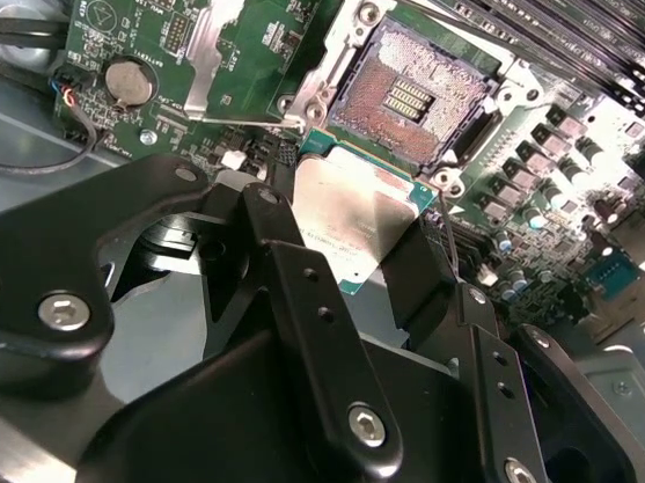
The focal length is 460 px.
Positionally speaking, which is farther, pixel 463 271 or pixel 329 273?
pixel 463 271

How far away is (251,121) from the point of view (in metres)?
0.211

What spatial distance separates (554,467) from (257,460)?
7.6 cm

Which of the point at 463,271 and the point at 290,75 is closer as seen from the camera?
the point at 290,75

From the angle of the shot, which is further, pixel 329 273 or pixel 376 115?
pixel 376 115

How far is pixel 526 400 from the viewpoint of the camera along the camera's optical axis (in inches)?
3.55

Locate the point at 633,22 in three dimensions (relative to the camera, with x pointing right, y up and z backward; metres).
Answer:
(0.125, 0.088, -0.180)

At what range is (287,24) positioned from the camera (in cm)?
18.6

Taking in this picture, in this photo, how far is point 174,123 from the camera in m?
0.213

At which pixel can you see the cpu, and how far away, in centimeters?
[342, 211], 14.7 centimeters

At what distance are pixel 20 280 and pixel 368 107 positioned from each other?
0.167 meters

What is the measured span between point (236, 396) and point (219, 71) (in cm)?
16.5

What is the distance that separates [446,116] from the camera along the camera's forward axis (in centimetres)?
20.6

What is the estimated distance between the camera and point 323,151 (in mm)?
139

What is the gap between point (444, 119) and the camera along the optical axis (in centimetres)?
20.7

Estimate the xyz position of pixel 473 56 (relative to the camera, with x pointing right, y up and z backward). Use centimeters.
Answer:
(6.3, 7.8, -19.0)

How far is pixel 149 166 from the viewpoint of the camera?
103 millimetres

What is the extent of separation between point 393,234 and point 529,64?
0.103 meters
